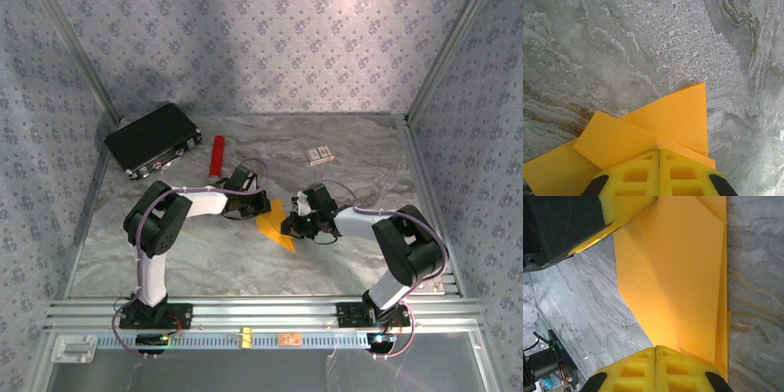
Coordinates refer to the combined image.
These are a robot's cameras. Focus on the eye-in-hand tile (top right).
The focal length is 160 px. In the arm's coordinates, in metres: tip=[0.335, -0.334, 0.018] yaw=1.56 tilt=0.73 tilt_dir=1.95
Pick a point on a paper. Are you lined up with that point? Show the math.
Paper: at (678, 118)
Where the gripper would land if lowered vertically: (655, 157)
Gap right in the image ≈ 0.013 m
Gap up in the image ≈ 0.022 m
Image right, in the arm's axes = (cos(yaw), sin(yaw)) = (cos(1.56), sin(1.56)) = (0.011, 1.000)
Image up, in the arm's axes = (-sin(yaw), cos(yaw)) = (-1.000, 0.011)
Move = gap right * image right + gap up * image up = 0.013 * (0.011, 1.000) + 0.022 * (-1.000, 0.011) = (-0.022, 0.013) m
Goal = tip + move = (0.335, -0.334) + (-0.022, 0.013) = (0.313, -0.321) m
Distance to move = sqrt((-0.022)^2 + 0.013^2) = 0.026 m
Lined up (within 0.02 m)? 0.026 >= 0.02, so no
